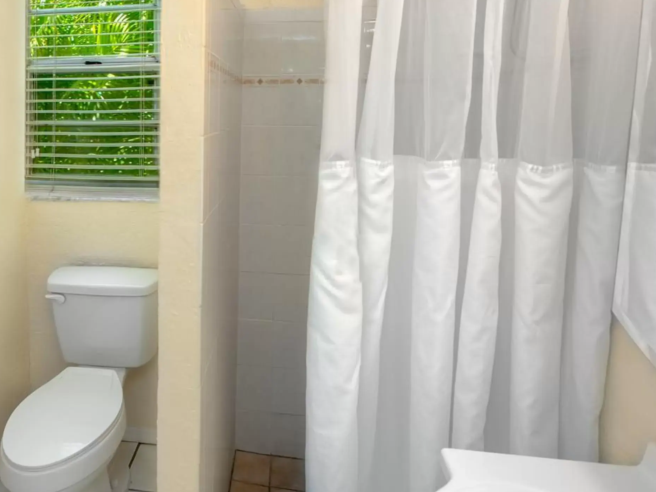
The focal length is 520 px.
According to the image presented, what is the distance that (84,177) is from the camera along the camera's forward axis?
2.08 meters

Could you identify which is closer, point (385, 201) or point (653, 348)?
point (653, 348)

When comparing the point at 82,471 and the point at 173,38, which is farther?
the point at 82,471

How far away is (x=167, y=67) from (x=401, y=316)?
76 centimetres

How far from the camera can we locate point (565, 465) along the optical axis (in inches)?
38.1

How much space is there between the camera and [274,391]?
82.5 inches

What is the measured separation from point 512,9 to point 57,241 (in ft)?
6.06

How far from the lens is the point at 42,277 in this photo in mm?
2097

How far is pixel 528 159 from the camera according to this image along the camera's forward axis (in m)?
1.07

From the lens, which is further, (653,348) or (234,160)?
(234,160)

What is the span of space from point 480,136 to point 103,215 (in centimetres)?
156

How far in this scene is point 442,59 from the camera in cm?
105

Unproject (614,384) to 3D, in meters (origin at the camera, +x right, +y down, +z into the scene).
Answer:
(0.56, 0.27, 1.11)

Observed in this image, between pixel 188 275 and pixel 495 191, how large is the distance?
0.67 metres

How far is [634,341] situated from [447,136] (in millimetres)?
502

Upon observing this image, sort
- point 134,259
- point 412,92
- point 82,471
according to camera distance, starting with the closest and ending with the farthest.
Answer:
point 412,92, point 82,471, point 134,259

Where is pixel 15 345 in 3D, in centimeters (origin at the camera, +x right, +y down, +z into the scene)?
(-130, 42, 204)

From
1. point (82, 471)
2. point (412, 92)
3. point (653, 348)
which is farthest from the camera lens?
point (82, 471)

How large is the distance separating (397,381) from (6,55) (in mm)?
1859

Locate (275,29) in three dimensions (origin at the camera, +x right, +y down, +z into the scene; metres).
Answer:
(-0.19, -0.78, 1.87)

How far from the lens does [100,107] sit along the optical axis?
80.8 inches

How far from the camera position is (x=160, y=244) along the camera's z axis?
3.71 ft

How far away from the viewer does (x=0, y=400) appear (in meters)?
1.95
